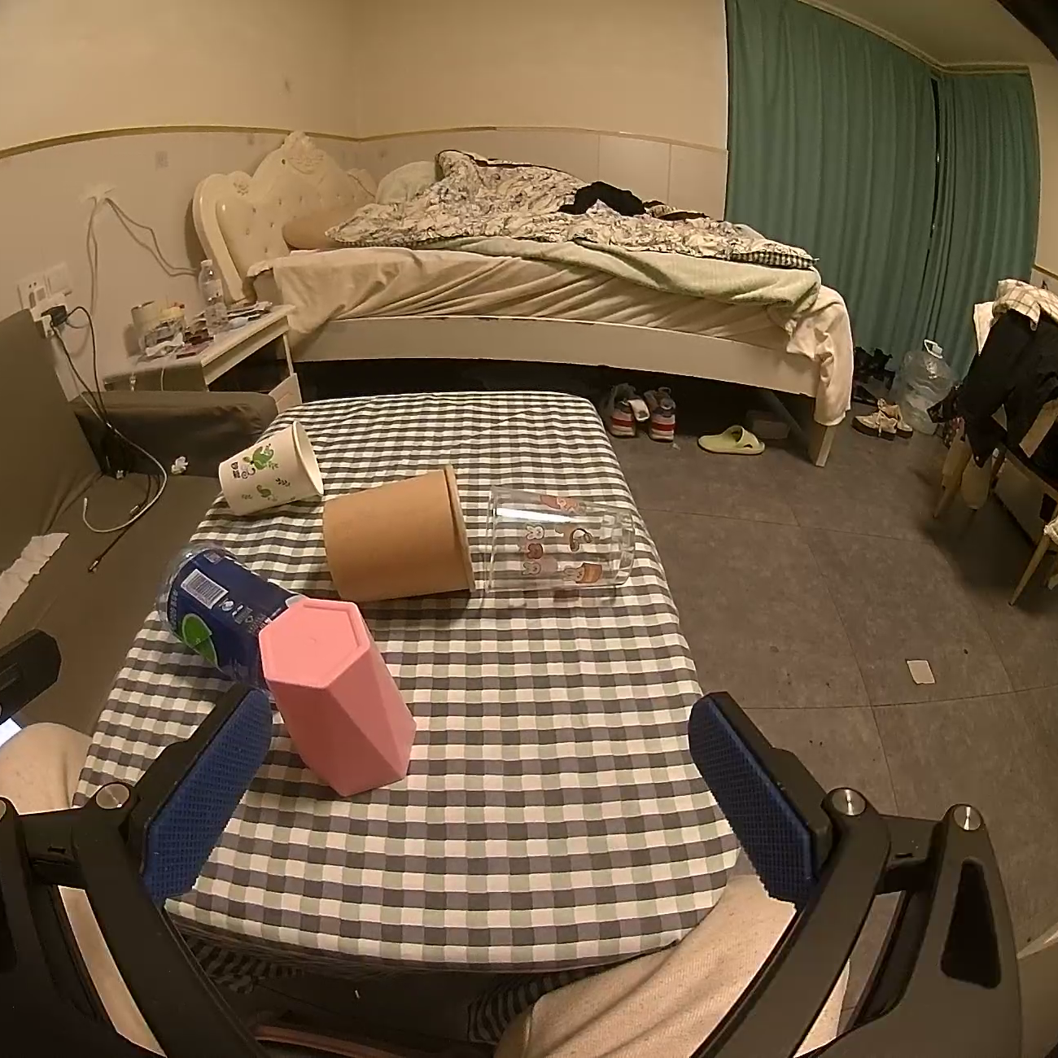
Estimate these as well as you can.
> If the brown paper tub at (402, 534) were slid to the pink cup, which way would it move in the image, down or up?
down
> Tell me whether the pink cup has to head closer to the camera or farther from the camera to reach the brown paper tub at (402, 534).
farther
> From what you can see, is the brown paper tub at (402, 534) too wide to fit between fingers opened to 40 mm?
yes
> Identify the direction, left or right, in which the pink cup must move to be horizontally centred in the picture.
right
